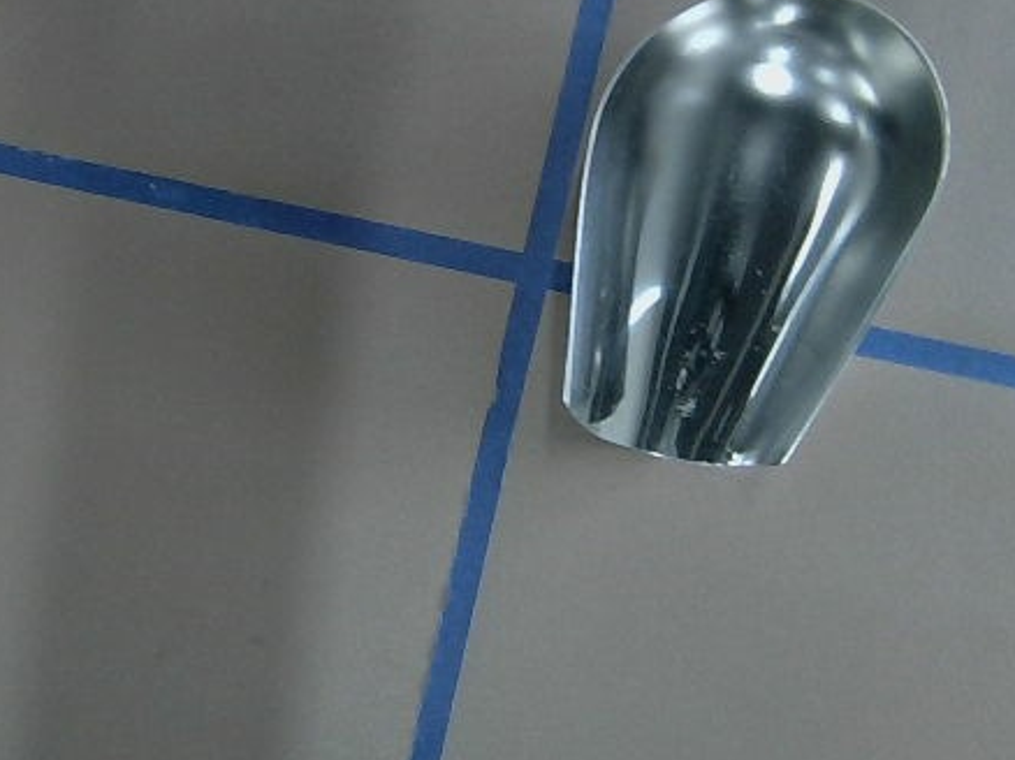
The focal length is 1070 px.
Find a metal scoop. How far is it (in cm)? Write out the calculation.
Position in the image: (754, 225)
Edges: (668, 21), (946, 160)
Apparent size = sqrt((946 - 668)**2 + (160 - 21)**2) = 311 px
Real size ~ 8.6 cm
Depth = focal length * real size / apparent size = 1070 * 8.6 / 311 = 29.6 cm
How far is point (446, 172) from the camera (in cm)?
34.6
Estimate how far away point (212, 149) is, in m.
0.349
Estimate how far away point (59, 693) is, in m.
0.359
